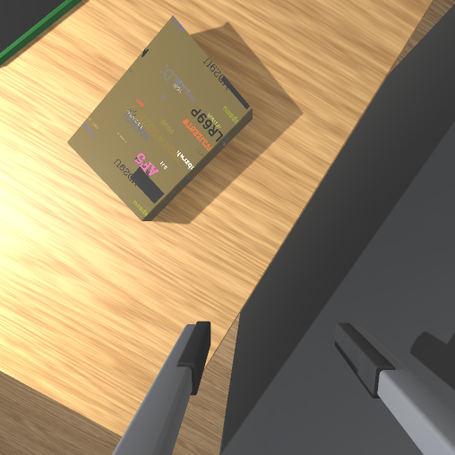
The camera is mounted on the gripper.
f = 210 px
In camera terms, does the TCP go up or down to point at the book?
up
Lateral offset direction of the book relative to the TCP: left or right?
left
Could you tell me how far to the left or right the point at (433, 388) is from the fingers in inches?
4.3 right
How far in front of the end effector tip, along its axis, is the book in inches? Digits only.
4.7
What horizontal-and-vertical displacement aligns the gripper with the point at (141, 27) in inches?
5.2 left, 11.1 up
fingertips to the point at (141, 27), forward component along the gripper's axis only in inches? Digits only.
5.5
In the wrist camera, up or down from the end effector centerline, how far is the point at (433, 388) in inches?
1.7 down
